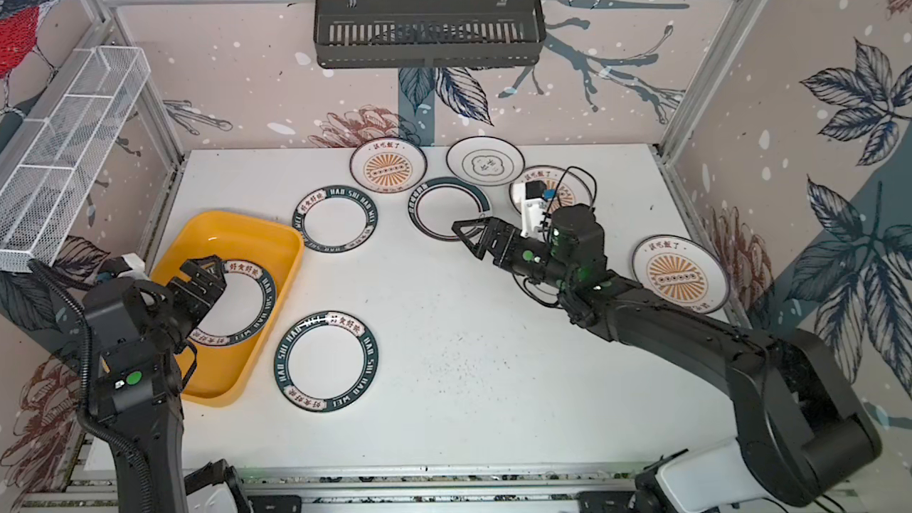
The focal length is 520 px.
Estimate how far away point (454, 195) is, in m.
1.143
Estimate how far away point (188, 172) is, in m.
1.199
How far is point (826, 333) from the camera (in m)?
0.806
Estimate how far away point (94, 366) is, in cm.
56.6
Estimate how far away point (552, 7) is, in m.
0.997
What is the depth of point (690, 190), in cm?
119.2
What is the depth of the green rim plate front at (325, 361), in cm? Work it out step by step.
Real size: about 18.0 cm
Endpoints: (325, 308), (325, 414)
Apparent size = 414 - 308 = 106 px
Distance = focal length * real size / apparent size = 520 * 18.0 / 106 = 88.3 cm
